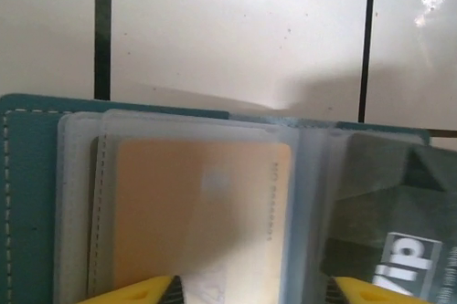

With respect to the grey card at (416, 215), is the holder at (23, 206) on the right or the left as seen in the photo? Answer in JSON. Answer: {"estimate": "left"}
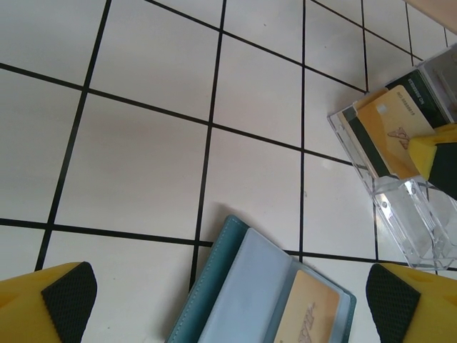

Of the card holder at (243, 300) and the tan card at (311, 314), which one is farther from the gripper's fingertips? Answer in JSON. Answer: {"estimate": "tan card"}
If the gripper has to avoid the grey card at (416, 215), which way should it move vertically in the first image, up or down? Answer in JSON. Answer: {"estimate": "down"}
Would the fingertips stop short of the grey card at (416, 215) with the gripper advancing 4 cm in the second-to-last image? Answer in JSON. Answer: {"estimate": false}
